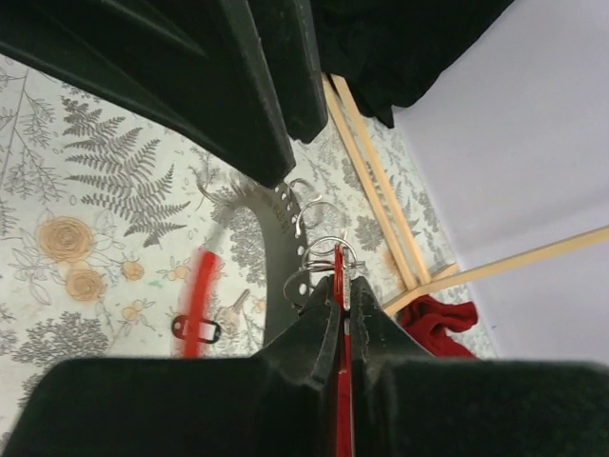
1. Compute the depth of the surface at [64, 407] in camera coordinates. Roughly is fine.
Approximately 3 centimeters
2. What depth would a depth sensor at the camera report for the surface at [273, 423]? Roughly is fine.
Approximately 4 centimeters
3. Which of the surface at [145, 48] and the surface at [343, 74] is at the front, depth-wise?
The surface at [145, 48]
4. Find the depth of the surface at [526, 328]. Roughly is fine.
Approximately 70 centimeters
5. Tell me how far into the scene the surface at [41, 312] sits, measured from the camera. Roughly is fine.
Approximately 33 centimeters
6. Depth reading at the surface at [45, 89]? Roughly is fine.
Approximately 39 centimeters
